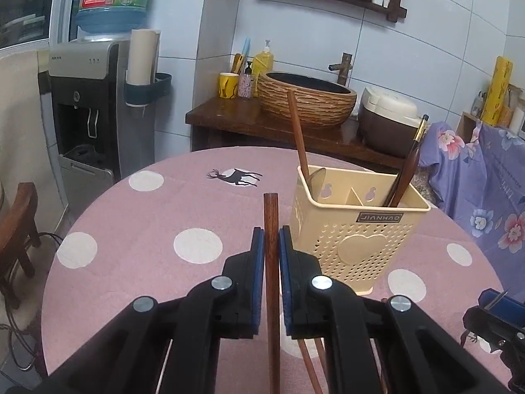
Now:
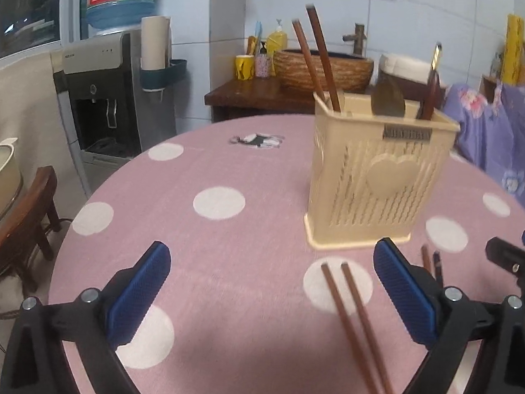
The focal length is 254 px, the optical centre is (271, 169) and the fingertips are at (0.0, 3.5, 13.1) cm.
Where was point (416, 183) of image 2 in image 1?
[383, 251]
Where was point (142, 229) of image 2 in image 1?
[126, 265]
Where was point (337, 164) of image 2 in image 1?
[312, 240]
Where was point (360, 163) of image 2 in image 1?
[333, 239]
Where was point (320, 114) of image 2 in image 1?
[302, 191]
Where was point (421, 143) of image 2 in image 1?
[392, 223]
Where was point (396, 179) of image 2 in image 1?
[365, 250]
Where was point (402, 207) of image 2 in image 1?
[367, 269]
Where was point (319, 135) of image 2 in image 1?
[298, 206]
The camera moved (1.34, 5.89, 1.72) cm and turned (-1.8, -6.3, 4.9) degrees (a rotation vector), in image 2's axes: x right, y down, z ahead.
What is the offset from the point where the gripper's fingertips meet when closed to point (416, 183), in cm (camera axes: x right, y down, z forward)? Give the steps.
In image 1: (383, 251)
Lens distortion: too large to triangulate
Depth by eye ≈ 22.7 cm
Right of the camera ≈ 14.6 cm
Down from the camera ≈ 1.4 cm
From the fingertips = (right, down, depth) - fingertips = (14.6, 1.4, 22.7) - (0.0, 3.5, 13.1) = (14.6, -2.1, 9.6) cm
Would the fingertips close on that exact spot? no
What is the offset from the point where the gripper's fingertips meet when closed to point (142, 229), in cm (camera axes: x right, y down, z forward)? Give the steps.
In image 1: (126, 265)
Lens distortion: too large to triangulate
Depth by eye ≈ 28.0 cm
Right of the camera ≈ -16.0 cm
Down from the camera ≈ 7.4 cm
From the fingertips = (right, down, depth) - fingertips = (-16.0, 7.4, 28.0) - (0.0, 3.5, 13.1) = (-16.0, 3.9, 14.9) cm
Would the fingertips close on that exact spot? no
